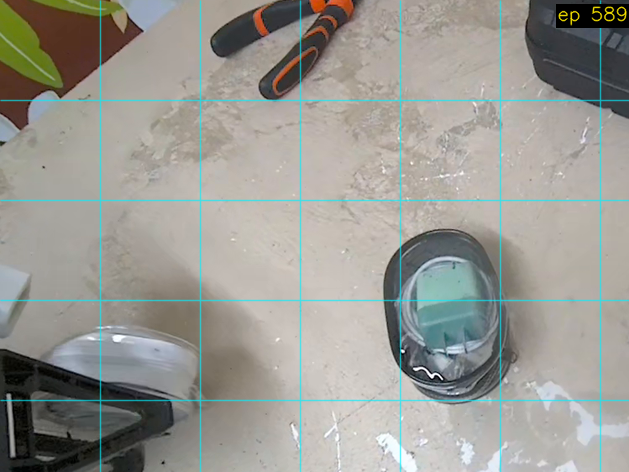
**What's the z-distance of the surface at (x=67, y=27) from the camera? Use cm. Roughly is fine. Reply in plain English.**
Maybe 70 cm.

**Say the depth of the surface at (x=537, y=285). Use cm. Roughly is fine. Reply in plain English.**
37 cm.

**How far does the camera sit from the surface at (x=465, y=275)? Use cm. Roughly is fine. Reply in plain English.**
Somewhere near 35 cm.

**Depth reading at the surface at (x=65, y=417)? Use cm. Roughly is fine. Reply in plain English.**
35 cm from the camera.

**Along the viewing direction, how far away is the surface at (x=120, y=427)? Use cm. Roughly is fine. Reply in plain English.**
Depth: 35 cm.

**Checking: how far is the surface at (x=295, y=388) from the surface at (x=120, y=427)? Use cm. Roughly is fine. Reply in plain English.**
Close to 10 cm.

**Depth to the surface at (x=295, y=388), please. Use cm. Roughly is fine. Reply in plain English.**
The camera is 40 cm from the surface at (x=295, y=388).

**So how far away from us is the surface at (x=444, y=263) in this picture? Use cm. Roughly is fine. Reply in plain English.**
The depth is 36 cm.

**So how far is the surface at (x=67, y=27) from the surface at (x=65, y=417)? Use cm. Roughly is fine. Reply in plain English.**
45 cm

